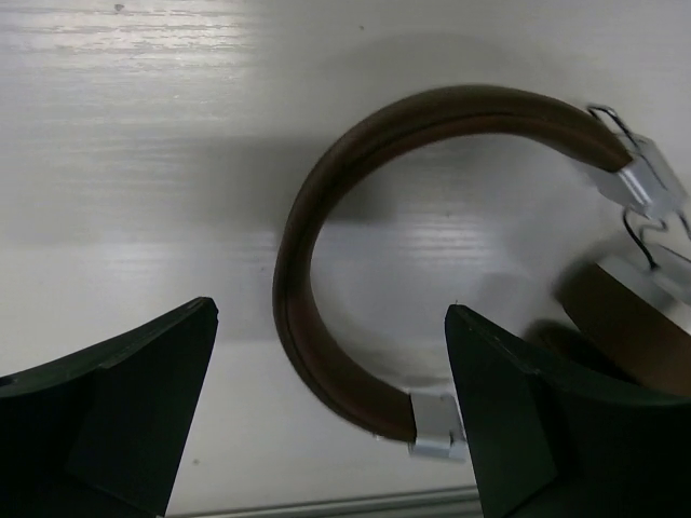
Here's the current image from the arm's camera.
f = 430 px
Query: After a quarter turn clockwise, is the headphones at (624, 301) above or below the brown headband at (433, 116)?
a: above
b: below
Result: b: below
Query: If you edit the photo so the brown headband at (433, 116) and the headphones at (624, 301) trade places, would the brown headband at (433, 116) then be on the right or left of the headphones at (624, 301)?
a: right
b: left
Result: a: right
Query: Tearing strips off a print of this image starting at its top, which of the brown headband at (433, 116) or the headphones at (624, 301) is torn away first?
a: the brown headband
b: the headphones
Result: a: the brown headband
